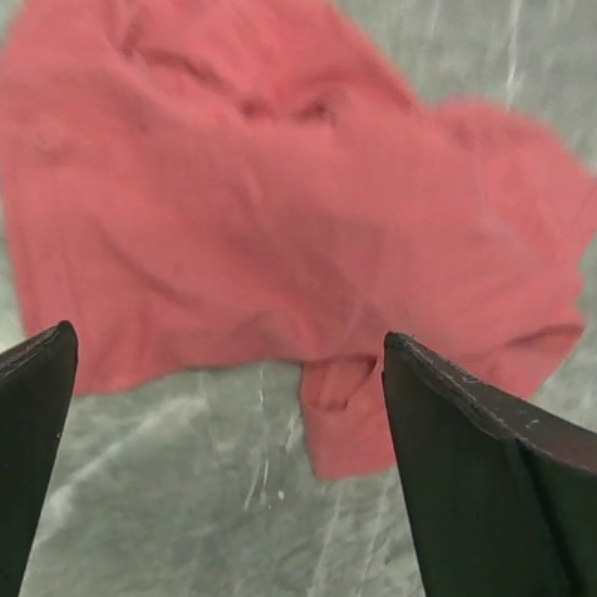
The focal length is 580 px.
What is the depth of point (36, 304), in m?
0.313
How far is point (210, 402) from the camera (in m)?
0.331
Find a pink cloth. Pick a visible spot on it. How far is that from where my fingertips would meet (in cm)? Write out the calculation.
Where the fingertips would meet: pixel (227, 344), depth: about 14.9 cm
Pink cloth: pixel (231, 189), depth: about 32.9 cm
Forward = object depth - fingertip depth = 32.9 - 14.9 = 18.0 cm
Right of the fingertips: about -0.5 cm
Down from the fingertips: about -6.6 cm
Straight-line distance = sqrt(forward^2 + right^2 + down^2) = sqrt(18.0^2 + (-0.5)^2 + (-6.6)^2) = 19.2 cm
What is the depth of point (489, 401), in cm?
9.7
